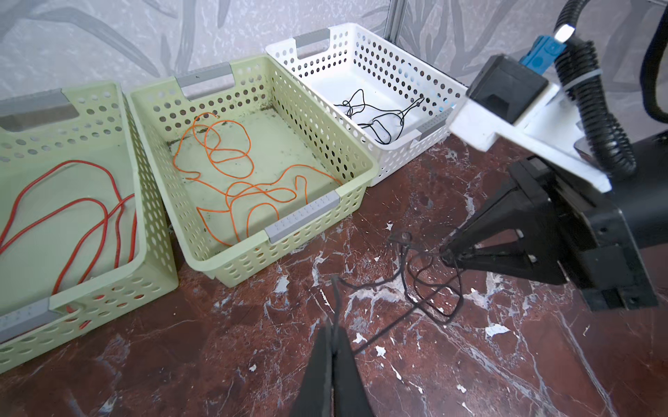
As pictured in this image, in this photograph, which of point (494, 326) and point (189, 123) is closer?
point (494, 326)

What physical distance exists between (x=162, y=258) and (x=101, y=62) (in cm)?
33.5

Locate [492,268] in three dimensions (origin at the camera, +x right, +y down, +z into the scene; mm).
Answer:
(130, 46, 190)

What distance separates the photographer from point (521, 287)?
286 millimetres

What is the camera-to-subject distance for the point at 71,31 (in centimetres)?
32.1

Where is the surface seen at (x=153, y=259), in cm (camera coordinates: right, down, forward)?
(-16.3, 4.4, 21.3)

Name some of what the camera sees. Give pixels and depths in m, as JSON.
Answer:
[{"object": "desk", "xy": [506, 361], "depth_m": 0.242}]

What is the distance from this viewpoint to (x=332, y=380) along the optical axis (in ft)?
0.23

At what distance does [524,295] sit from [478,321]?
0.239ft

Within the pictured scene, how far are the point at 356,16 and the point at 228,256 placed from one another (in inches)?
25.63

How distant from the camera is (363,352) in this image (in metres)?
0.24

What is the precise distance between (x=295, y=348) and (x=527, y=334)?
0.25m

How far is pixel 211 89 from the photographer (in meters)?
0.37

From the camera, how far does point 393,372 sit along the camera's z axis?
0.23m

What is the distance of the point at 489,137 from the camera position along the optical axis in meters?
0.15

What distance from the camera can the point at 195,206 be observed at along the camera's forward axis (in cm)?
31.6

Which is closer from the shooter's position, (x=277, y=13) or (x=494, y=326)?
(x=494, y=326)

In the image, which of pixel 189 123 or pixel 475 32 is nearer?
pixel 189 123
